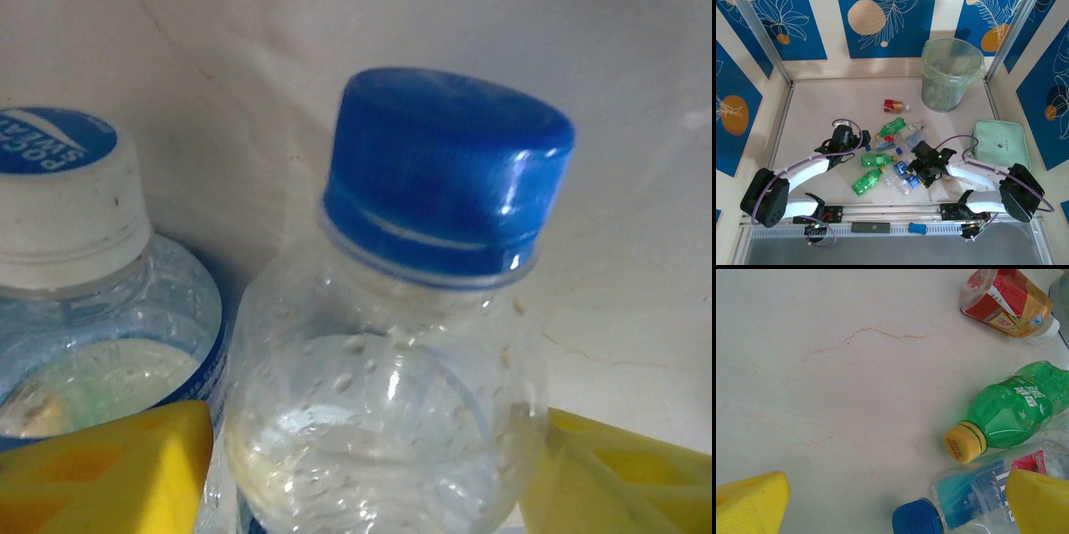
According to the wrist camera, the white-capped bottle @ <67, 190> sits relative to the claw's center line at 53 mm up.
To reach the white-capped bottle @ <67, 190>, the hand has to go left.
